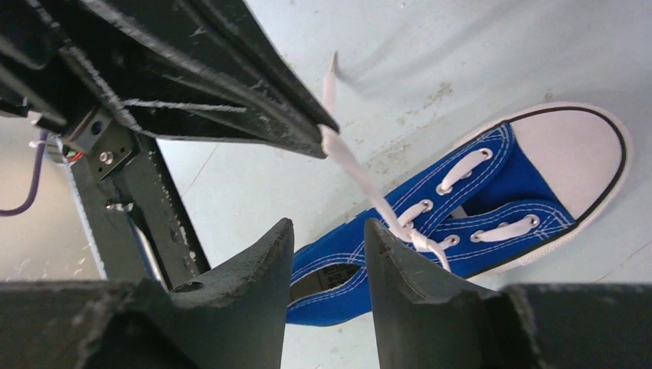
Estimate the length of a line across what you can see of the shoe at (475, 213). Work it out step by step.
True size: about 23.8 cm
Edge pixels: (296, 323), (622, 124)
Size in pixels = sqrt((622 - 296)^2 + (323 - 124)^2) = 382 px
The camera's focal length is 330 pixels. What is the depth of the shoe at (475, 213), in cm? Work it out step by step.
Distance from the camera = focal length * true size / size in pixels = 330 * 23.8 / 382 = 20.6 cm
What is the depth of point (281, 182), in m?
0.304
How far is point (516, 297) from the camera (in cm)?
3.4
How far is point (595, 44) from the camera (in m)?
0.225
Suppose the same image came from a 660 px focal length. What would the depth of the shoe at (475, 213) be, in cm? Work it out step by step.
Distance from the camera = focal length * true size / size in pixels = 660 * 23.8 / 382 = 41.1 cm
